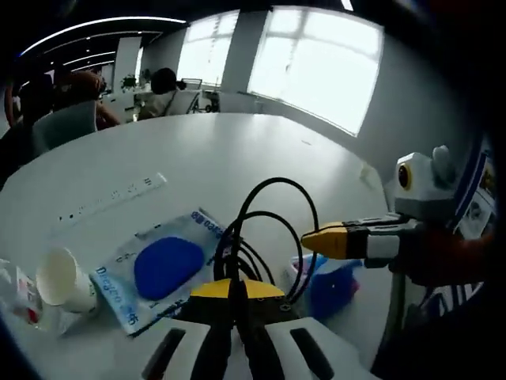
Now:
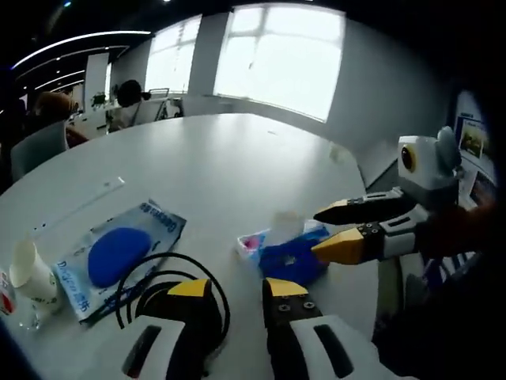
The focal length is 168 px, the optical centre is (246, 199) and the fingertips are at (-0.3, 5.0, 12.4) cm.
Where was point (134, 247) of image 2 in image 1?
[187, 260]
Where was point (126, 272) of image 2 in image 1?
[178, 286]
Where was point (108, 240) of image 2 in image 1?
[157, 249]
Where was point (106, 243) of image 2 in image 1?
[155, 252]
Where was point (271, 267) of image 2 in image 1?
[315, 294]
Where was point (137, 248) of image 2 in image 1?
[190, 262]
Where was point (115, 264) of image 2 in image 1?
[167, 277]
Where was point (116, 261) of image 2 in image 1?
[168, 274]
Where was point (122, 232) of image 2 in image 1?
[172, 242]
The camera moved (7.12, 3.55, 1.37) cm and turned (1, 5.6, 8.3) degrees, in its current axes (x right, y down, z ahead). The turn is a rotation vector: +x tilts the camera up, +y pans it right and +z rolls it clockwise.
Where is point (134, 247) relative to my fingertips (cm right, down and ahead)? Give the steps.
Same point in image 1: (187, 260)
Lens distortion: too large to triangulate
Estimated depth ≈ 19.7 cm
Right of the camera ≈ -16.4 cm
Down from the camera ≈ 6.9 cm
From the fingertips = (right, down, depth) − fingertips = (-16.4, 6.9, 19.7) − (-0.3, 5.0, 12.4) = (-16.1, 1.9, 7.3) cm
Would the fingertips close on that exact spot? no
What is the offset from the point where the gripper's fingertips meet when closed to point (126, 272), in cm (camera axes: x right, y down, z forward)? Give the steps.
Same point in image 1: (178, 286)
Lens distortion: too large to triangulate
Estimated depth ≈ 16.5 cm
Right of the camera ≈ -16.0 cm
Down from the camera ≈ 9.7 cm
From the fingertips = (right, down, depth) − fingertips = (-16.0, 9.7, 16.5) − (-0.3, 5.0, 12.4) = (-15.7, 4.7, 4.1) cm
Would the fingertips close on that exact spot? no
